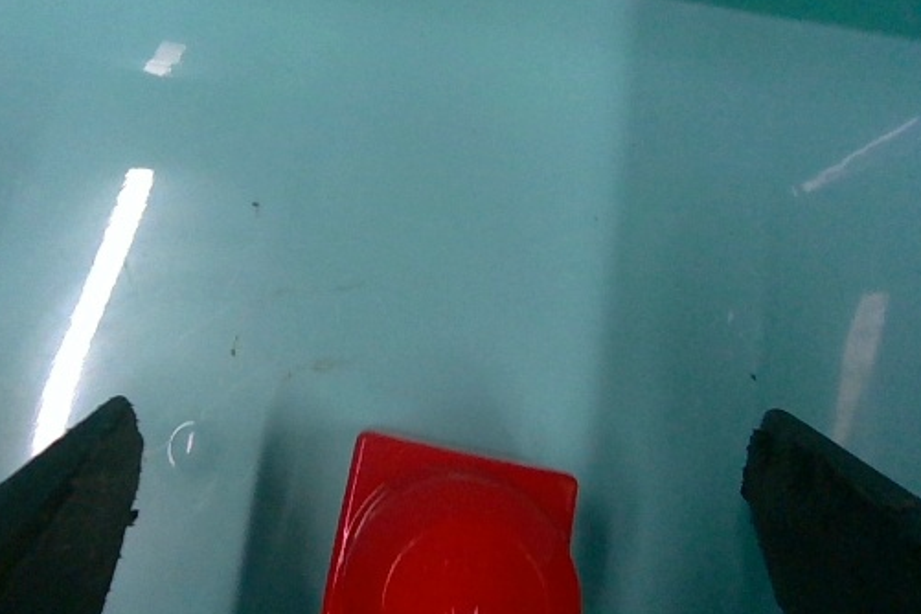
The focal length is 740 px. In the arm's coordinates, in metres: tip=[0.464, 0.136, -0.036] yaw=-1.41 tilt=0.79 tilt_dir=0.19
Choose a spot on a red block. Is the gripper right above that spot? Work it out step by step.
Red block: at (451, 583)
Going straight down, the gripper lands at: (435, 427)
Gap right in the picture ≈ 0.001 m
Gap up in the picture ≈ -0.016 m
Picture right, in the arm's axes = (cos(yaw), sin(yaw)) = (cos(-1.41), sin(-1.41)) = (0.160, -0.987)
Picture up, in the arm's axes = (-sin(yaw), cos(yaw)) = (0.987, 0.160)
Move = gap right × picture right + gap up × picture up = 0.001 × (0.160, -0.987) + (-0.016) × (0.987, 0.160) = (-0.016, -0.004) m
New position = tip + move = (0.464, 0.136) + (-0.016, -0.004) = (0.448, 0.132) m
Distance to move = √((-0.016)² + (-0.004)²) = 0.016 m
Lined up (within 0.02 m)? 0.016 < 0.02, so yes
